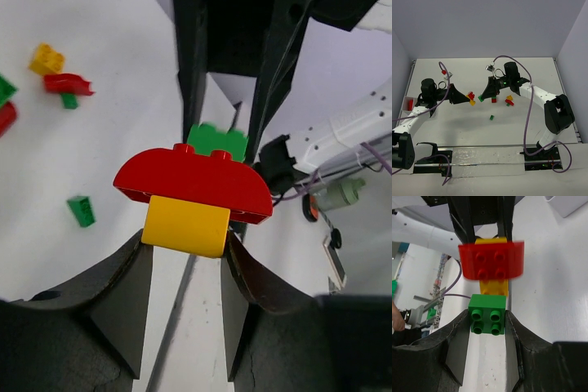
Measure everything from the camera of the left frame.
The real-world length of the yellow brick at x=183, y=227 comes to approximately 0.031 meters.
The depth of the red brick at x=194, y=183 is 0.122 meters.
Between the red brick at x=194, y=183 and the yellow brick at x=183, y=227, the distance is 0.017 meters.
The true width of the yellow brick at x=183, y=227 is 0.019 meters.
